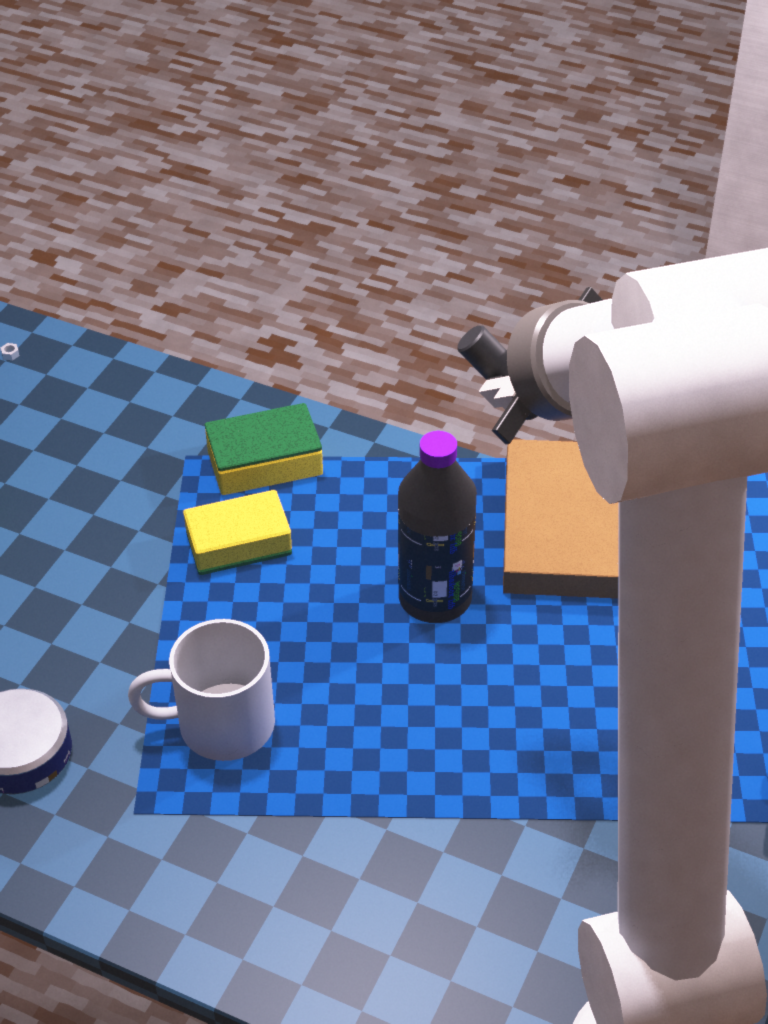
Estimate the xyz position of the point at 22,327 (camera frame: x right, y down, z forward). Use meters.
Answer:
(-0.373, -0.191, 1.746)

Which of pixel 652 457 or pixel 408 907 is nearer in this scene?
pixel 652 457

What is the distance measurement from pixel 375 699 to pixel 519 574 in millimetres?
172

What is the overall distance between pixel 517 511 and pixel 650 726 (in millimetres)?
596

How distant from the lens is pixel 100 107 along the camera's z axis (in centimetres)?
335.4

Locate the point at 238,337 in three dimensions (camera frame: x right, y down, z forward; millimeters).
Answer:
(-247, -296, 2869)

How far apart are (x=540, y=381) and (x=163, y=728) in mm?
484

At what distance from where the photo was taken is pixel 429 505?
1370mm

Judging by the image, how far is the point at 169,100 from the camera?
336.9cm

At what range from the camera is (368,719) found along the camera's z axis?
1.396 metres

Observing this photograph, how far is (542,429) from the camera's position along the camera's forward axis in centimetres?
270.7

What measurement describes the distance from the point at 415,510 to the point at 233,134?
206.9 cm

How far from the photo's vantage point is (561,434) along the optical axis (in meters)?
2.699

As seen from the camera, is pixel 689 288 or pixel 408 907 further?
pixel 408 907

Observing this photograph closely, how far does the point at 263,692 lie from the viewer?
4.388 ft

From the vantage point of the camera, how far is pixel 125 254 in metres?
3.028

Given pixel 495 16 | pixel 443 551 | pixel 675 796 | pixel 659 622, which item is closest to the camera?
pixel 659 622
